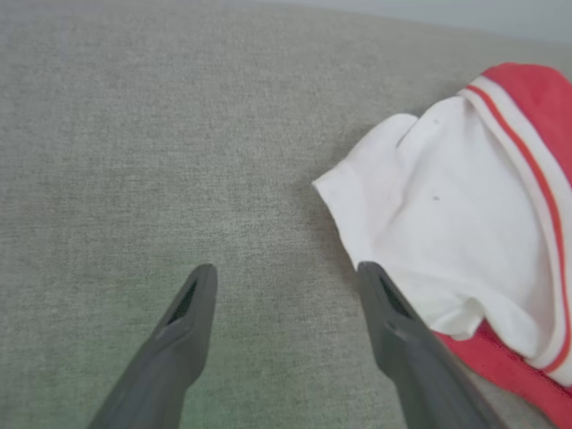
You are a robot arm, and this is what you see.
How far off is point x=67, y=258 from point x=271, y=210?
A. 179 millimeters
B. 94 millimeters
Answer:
B
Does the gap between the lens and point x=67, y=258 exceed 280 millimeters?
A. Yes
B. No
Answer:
B
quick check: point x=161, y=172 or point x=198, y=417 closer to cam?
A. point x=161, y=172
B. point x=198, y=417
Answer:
B
